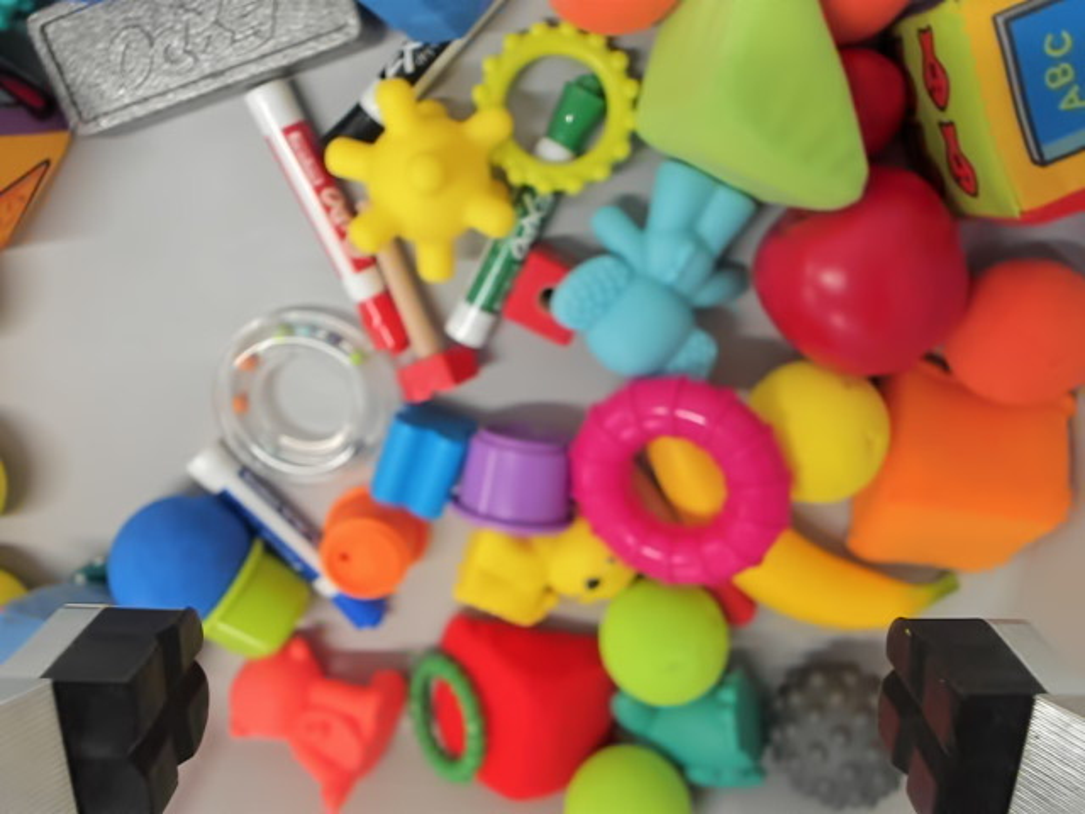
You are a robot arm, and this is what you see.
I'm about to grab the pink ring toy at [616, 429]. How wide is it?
The pink ring toy at [616, 429]: about 9.1 cm.
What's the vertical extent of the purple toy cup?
I'd say 5.0 cm.
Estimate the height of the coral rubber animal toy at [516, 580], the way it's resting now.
It stands 3.9 cm high.
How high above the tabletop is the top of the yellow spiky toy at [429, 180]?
Its top is 6.4 cm up.
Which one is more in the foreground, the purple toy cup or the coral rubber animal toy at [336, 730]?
Closer: the purple toy cup
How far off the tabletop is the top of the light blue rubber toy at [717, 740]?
It reaches 5.1 cm.
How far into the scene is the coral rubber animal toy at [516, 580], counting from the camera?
Estimated at 40.3 cm.
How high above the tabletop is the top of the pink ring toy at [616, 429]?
It reaches 7.1 cm.
